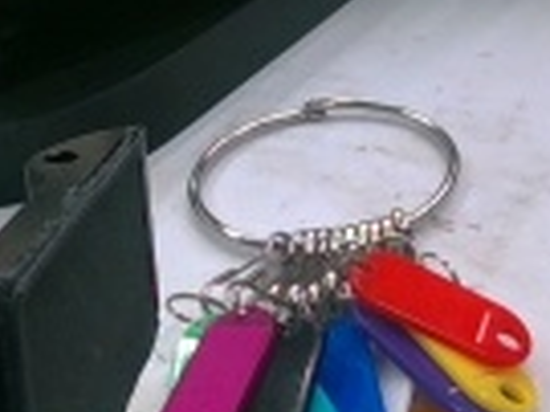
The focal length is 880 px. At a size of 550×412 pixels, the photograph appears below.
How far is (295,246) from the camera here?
254 mm

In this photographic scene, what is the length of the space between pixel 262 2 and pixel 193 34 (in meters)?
0.060

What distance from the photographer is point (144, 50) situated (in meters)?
0.397

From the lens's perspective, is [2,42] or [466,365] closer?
[466,365]

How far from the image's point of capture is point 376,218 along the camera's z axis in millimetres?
258

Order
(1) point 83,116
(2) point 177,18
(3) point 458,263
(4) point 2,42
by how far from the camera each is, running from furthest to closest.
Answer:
(2) point 177,18
(4) point 2,42
(1) point 83,116
(3) point 458,263

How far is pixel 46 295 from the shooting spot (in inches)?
3.12

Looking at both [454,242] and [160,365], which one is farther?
[454,242]

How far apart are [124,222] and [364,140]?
0.713ft

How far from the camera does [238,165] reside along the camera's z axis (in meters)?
0.306

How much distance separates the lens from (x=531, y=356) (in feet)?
0.709

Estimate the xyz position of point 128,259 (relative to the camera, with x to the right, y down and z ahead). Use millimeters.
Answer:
(-16, 6, 98)

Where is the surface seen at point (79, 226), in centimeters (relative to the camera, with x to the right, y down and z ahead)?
(-1.8, 0.2, 8.7)

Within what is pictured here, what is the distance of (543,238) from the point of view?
251 millimetres

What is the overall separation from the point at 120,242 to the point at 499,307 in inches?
5.54

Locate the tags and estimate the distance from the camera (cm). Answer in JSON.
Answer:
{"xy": [348, 369], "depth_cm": 20.2}

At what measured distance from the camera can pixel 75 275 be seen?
85 millimetres

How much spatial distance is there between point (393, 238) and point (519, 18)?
170 millimetres
